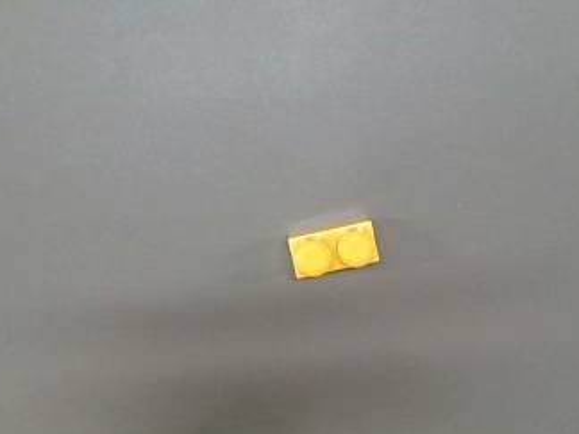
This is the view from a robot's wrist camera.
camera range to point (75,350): 54.8 centimeters
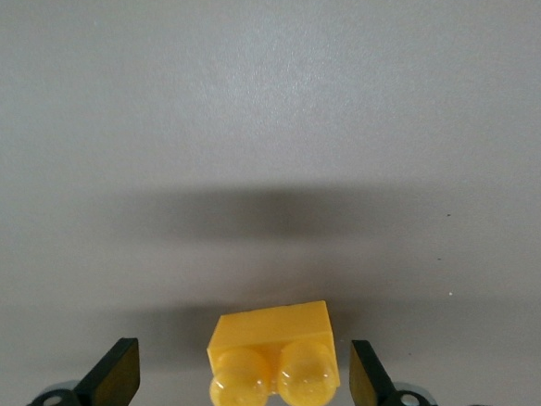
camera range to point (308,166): 19.5 centimeters
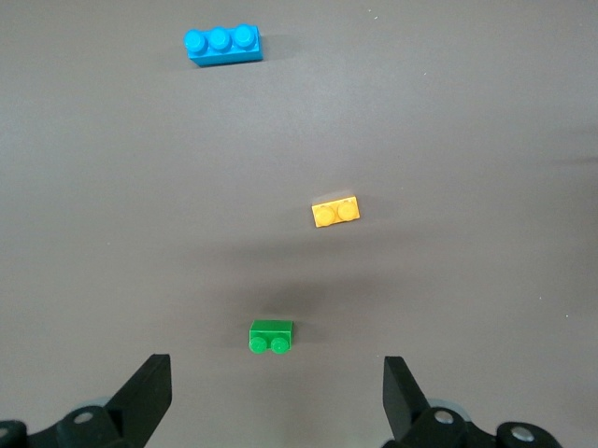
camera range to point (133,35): 50.0 centimeters
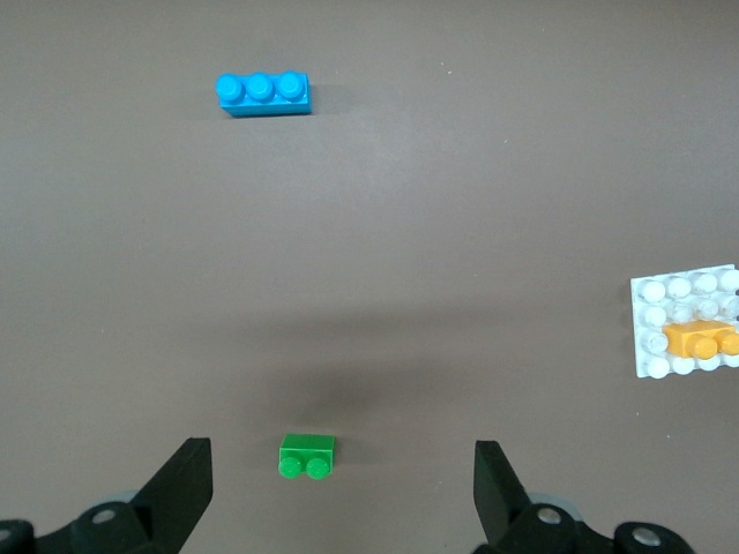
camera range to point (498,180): 52.5 centimeters
